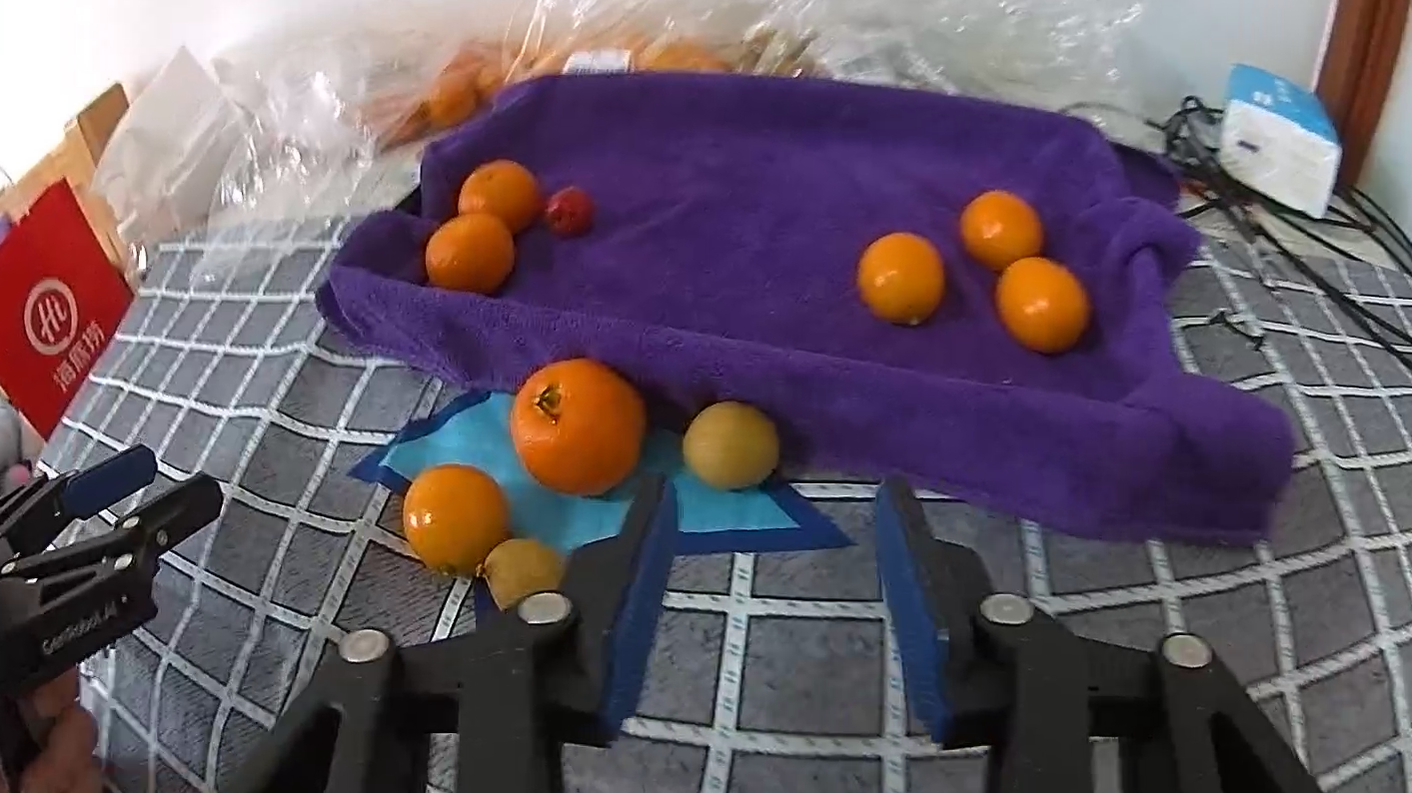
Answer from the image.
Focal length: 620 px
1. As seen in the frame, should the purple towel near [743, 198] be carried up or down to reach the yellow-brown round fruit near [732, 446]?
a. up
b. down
b. down
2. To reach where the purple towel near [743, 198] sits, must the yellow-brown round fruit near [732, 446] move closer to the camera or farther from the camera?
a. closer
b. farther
b. farther
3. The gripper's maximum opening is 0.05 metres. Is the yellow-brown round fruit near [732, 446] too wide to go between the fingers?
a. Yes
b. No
b. No
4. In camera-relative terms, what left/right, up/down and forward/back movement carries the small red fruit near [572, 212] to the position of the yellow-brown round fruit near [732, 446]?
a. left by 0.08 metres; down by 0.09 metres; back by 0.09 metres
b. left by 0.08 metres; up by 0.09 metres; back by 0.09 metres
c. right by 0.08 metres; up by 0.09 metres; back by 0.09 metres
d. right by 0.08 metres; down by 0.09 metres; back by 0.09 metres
d. right by 0.08 metres; down by 0.09 metres; back by 0.09 metres
